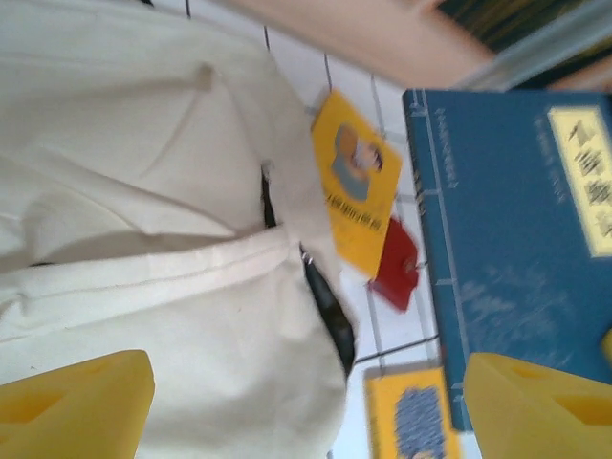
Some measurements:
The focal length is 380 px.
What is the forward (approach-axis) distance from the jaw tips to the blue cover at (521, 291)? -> 88mm
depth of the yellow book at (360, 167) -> 476mm
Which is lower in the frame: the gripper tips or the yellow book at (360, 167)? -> The gripper tips
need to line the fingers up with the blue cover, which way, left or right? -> Right
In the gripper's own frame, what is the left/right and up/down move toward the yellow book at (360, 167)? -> 66mm right, 68mm down
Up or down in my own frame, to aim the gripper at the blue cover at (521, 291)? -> Down
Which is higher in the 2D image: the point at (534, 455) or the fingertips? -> The fingertips
